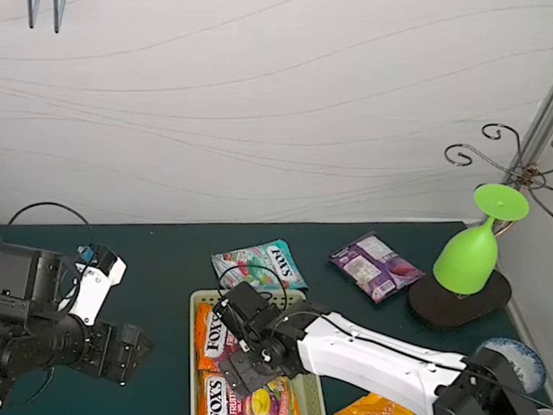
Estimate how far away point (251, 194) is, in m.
1.202
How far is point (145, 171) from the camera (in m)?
1.172
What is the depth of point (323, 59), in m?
0.981
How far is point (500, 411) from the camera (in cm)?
55.0
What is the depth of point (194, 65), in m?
0.965
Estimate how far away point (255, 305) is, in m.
0.742
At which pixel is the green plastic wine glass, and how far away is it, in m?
(466, 262), 0.873 m
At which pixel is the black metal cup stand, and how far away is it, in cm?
(525, 179), 87.8 cm
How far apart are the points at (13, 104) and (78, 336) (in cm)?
59.8
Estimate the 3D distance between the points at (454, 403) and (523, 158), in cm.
82.9
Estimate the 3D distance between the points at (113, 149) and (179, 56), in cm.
24.1
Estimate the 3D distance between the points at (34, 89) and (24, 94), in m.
0.022
